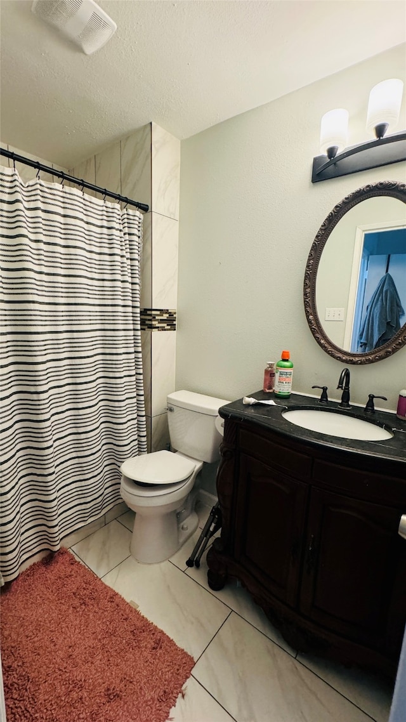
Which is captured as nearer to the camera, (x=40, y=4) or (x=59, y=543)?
(x=40, y=4)

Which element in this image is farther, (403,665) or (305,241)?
(305,241)

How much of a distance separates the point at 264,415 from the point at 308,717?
0.95m

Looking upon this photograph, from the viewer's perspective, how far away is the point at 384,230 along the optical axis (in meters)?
1.13

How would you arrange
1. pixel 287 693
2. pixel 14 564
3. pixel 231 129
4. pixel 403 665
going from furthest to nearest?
pixel 231 129 > pixel 14 564 > pixel 287 693 > pixel 403 665

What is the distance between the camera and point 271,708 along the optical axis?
2.97 ft

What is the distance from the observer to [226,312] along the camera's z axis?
1635 mm

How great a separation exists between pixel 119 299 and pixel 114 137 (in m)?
1.06

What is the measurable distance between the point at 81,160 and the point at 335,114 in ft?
5.70

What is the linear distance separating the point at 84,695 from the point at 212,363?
1.43 m

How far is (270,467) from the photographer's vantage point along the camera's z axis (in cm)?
102

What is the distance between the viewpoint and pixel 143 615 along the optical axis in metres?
1.17

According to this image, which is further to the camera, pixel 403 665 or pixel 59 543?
pixel 59 543

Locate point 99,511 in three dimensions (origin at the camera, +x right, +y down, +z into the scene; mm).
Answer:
(-595, 865, 1603)

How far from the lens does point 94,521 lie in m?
1.62

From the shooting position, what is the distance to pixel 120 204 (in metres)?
1.70

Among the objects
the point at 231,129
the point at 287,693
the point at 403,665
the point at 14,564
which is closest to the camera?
the point at 403,665

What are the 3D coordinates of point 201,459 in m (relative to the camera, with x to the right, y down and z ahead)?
(-0.01, 0.56, 1.59)

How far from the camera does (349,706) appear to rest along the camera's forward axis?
91 centimetres

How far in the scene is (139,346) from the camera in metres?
1.70

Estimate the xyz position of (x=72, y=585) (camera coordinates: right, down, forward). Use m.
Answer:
(-0.60, 1.03, 1.28)

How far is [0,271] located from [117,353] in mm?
642

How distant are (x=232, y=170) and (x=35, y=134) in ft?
4.15
